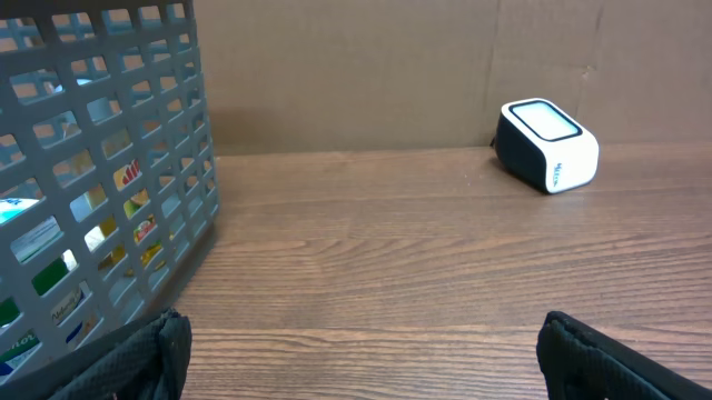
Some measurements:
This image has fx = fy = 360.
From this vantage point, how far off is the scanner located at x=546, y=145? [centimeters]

44.8 cm

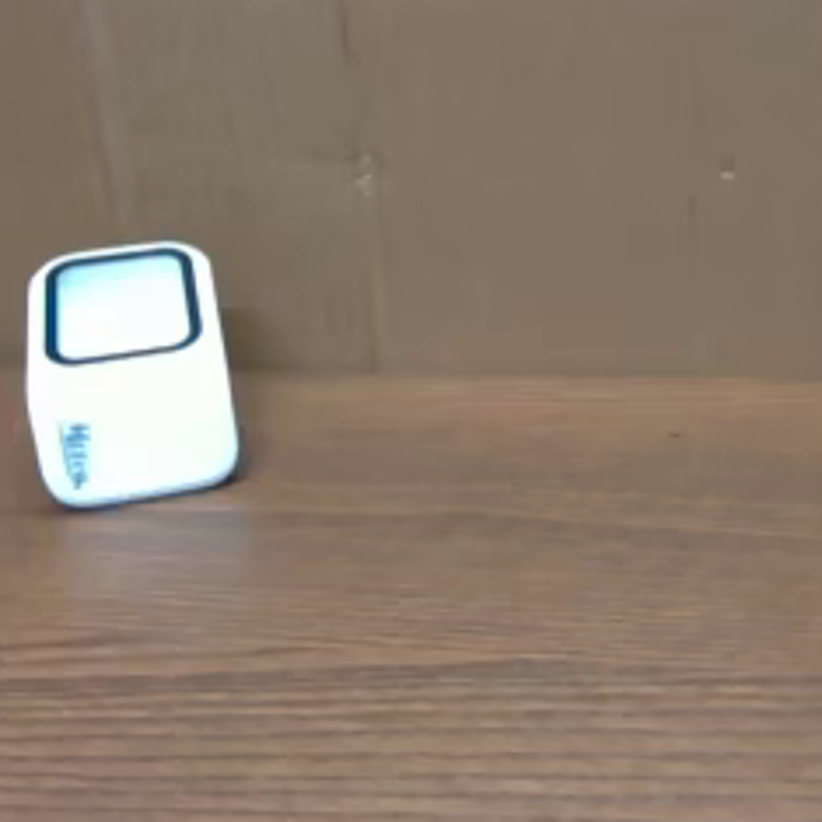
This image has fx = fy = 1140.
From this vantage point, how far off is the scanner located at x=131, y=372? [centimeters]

52.0 cm

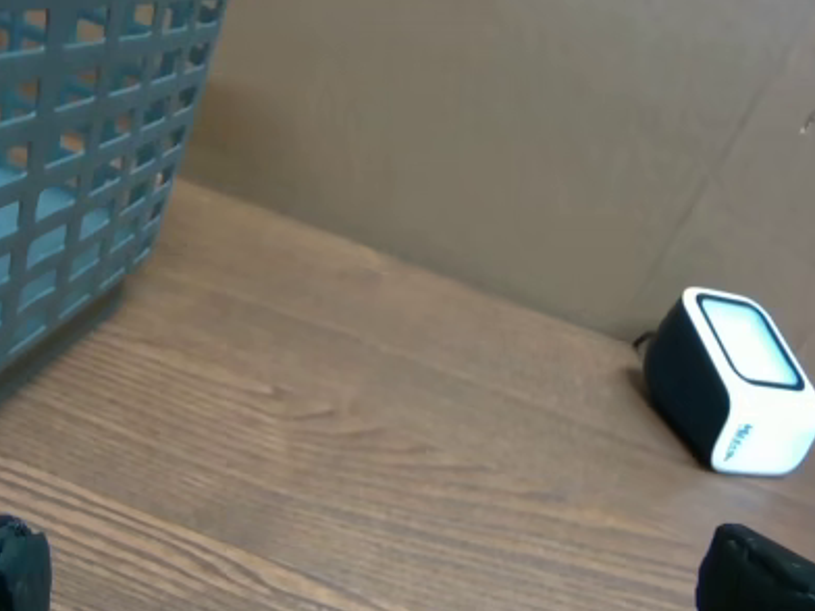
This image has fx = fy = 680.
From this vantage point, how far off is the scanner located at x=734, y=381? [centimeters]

45.7 cm

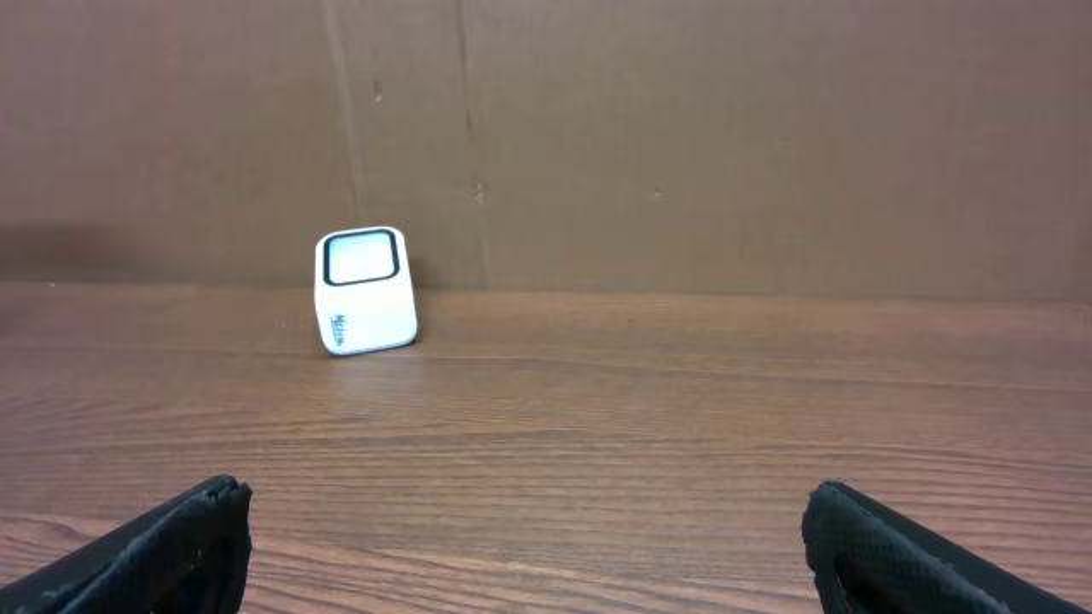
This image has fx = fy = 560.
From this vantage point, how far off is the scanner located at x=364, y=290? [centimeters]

52.0 cm

